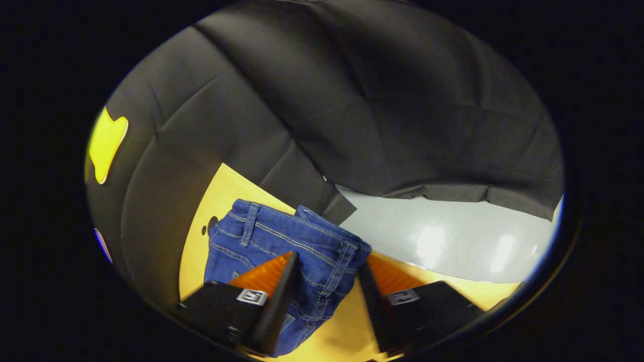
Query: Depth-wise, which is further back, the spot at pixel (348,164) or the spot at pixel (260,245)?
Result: The spot at pixel (348,164).
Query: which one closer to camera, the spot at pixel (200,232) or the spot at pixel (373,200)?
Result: The spot at pixel (200,232).
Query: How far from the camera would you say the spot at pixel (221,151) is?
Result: 37.8 centimeters.
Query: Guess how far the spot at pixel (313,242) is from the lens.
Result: 12.7 centimeters.
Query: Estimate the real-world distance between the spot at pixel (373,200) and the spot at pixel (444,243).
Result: 38.9 centimeters.
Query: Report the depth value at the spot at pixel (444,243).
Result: 47.9 centimeters.
